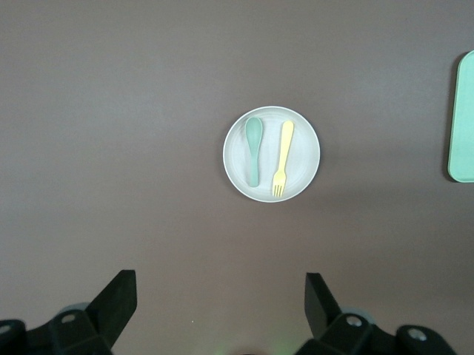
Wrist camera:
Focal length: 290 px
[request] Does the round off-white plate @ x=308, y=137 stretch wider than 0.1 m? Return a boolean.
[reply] true
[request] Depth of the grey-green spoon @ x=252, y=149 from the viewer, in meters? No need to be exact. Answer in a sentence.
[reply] The grey-green spoon @ x=252, y=149 is at a depth of 0.60 m.
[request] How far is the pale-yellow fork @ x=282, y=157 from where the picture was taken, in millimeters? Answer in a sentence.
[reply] The pale-yellow fork @ x=282, y=157 is at a depth of 607 mm.
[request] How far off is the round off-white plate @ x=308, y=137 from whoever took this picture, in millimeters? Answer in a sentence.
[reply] Measured from the camera, the round off-white plate @ x=308, y=137 is 600 mm away.
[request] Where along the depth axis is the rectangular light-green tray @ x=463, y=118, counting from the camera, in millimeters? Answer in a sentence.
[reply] Along the camera's viewing axis, the rectangular light-green tray @ x=463, y=118 is 583 mm out.
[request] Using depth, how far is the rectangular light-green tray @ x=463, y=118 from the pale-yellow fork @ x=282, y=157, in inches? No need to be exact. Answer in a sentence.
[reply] The Euclidean distance from the rectangular light-green tray @ x=463, y=118 to the pale-yellow fork @ x=282, y=157 measures 15 in.
